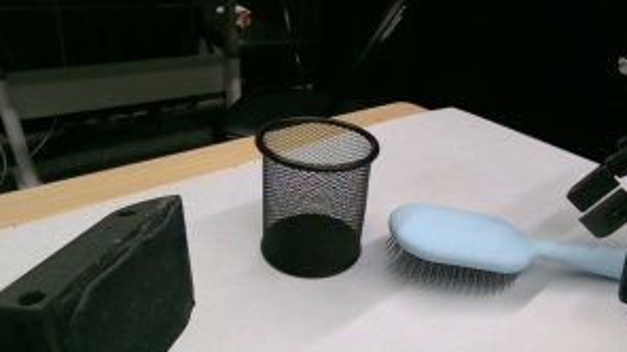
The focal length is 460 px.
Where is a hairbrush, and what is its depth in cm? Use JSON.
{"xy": [479, 244], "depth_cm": 35.7}
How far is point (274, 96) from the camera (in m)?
1.329
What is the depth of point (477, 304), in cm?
35.2
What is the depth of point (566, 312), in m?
0.356
